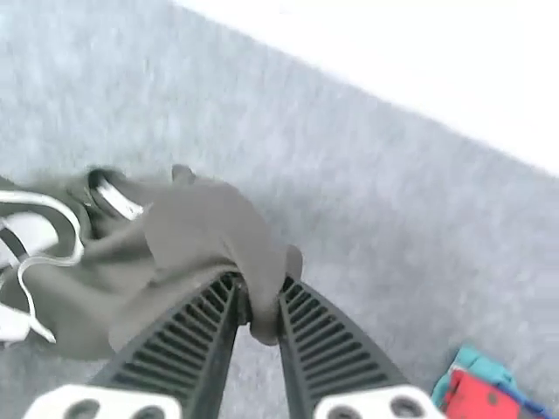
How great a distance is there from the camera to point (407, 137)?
42.2 cm

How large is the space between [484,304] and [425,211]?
10.4cm

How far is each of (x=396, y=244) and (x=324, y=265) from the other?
0.077 meters

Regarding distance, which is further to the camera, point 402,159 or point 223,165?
point 402,159

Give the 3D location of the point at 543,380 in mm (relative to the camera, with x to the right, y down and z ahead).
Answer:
(242, 161, 372)

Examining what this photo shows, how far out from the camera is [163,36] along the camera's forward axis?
0.400 meters

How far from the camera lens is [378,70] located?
0.423 meters

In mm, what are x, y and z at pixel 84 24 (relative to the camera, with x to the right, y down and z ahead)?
(-200, -183, 388)

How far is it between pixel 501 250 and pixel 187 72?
0.366m

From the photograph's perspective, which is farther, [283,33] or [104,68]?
[283,33]

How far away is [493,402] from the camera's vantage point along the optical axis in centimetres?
29.7

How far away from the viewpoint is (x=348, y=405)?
73 millimetres

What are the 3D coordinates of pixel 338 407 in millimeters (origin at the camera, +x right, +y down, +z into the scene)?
(9, 37, 73)

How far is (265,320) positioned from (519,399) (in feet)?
0.940

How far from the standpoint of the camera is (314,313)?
107mm

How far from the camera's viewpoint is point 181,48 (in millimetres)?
400

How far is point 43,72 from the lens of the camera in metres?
0.366

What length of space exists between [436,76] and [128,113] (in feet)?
1.051

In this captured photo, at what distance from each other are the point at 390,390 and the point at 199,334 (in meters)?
0.048

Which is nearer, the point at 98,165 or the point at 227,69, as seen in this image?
the point at 98,165

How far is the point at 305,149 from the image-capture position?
39.5 cm
